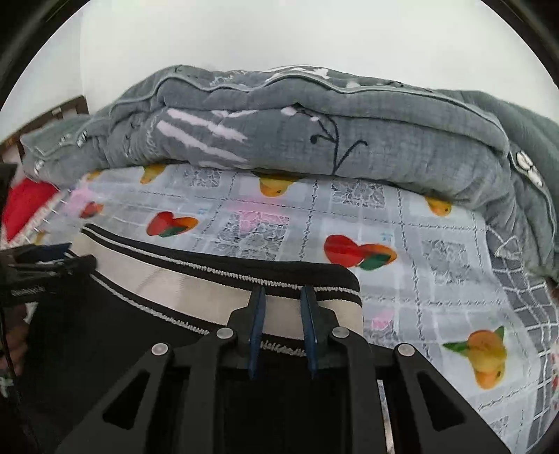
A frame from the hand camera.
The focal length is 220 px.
(1) Can you see whether the surface at 337,357 or the surface at 242,115 is farther from the camera?
Solution: the surface at 242,115
(2) Which of the surface at 177,68 and the surface at 328,105 is at the front, depth-wise?
Solution: the surface at 328,105
(3) Does the surface at 411,203 or the surface at 217,359 sit farther from the camera?
Solution: the surface at 411,203
(4) What distance separates the surface at 181,109 from the camera? I need it in millimeters.
Solution: 282 mm
(5) How much distance lies between the surface at 181,109 and the surface at 337,357, point to point? I need it in millimeters.
Solution: 384 mm
